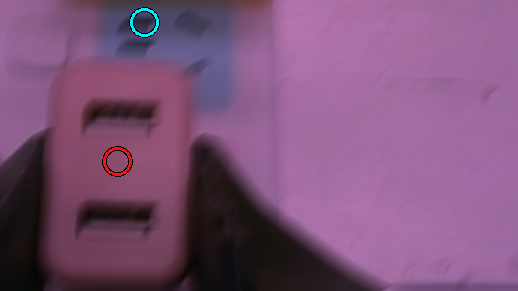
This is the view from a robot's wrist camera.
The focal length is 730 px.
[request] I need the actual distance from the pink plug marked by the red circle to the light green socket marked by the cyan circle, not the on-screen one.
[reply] 0.064 m
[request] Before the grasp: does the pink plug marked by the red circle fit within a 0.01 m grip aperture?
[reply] No
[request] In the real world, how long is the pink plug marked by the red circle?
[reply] 0.038 m
